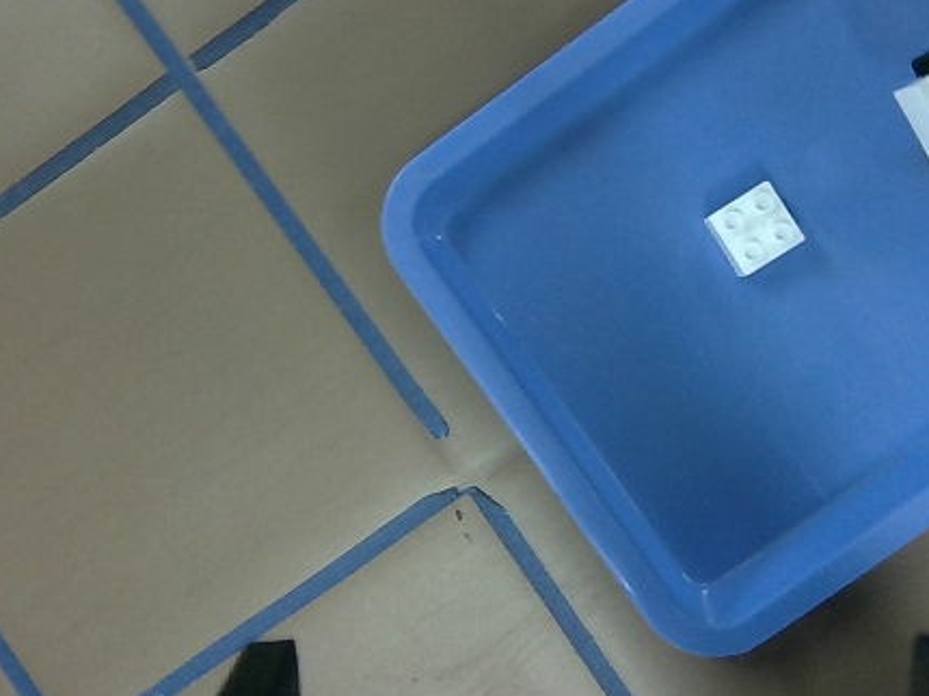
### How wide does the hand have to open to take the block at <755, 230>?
~0.036 m

